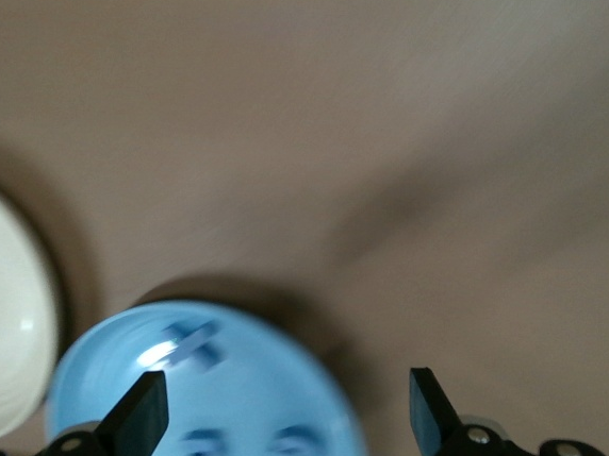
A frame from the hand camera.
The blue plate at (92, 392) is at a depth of 27 cm.
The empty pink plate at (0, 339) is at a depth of 29 cm.
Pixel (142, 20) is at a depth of 23 cm.
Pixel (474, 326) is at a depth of 22 cm.
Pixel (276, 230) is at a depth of 24 cm.
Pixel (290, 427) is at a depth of 25 cm.
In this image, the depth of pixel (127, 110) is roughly 24 cm.
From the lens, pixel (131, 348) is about 26 cm away.
